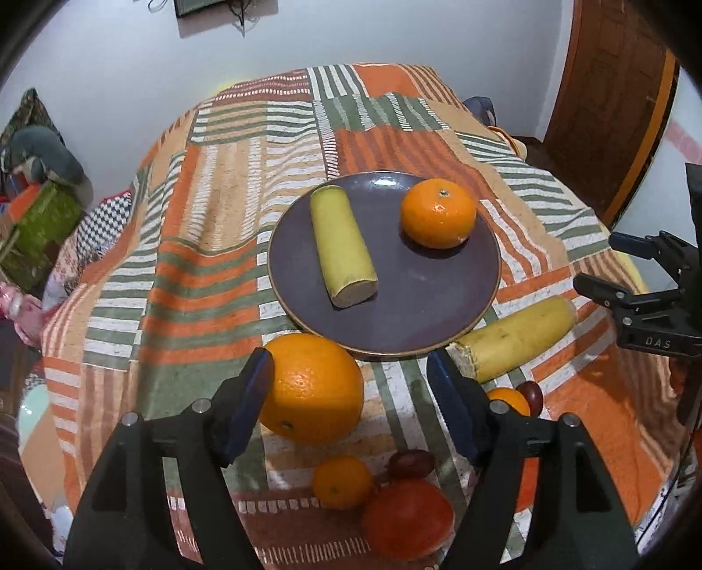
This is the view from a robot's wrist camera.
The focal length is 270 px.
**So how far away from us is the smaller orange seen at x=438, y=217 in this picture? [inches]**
7.7 in

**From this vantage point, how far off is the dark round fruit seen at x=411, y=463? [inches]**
4.8 in

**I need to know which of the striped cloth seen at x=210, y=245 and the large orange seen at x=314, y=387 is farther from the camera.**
The striped cloth

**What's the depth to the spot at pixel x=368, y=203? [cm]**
25.3 cm

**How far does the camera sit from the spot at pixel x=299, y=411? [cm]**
11.0 cm

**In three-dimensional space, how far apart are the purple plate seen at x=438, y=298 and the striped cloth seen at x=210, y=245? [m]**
0.221 m

